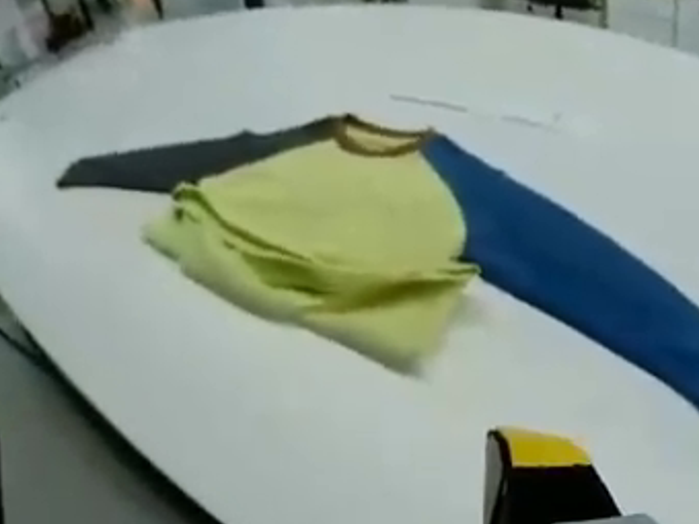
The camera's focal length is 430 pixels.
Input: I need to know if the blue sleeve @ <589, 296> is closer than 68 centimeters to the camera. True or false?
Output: True.
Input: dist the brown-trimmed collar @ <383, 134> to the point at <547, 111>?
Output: 25.6 centimeters.
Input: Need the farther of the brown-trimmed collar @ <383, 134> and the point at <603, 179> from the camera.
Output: The brown-trimmed collar @ <383, 134>.
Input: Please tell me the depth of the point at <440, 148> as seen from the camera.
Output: 50.7 centimeters.
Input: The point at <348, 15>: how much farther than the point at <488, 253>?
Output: 68.9 centimeters.
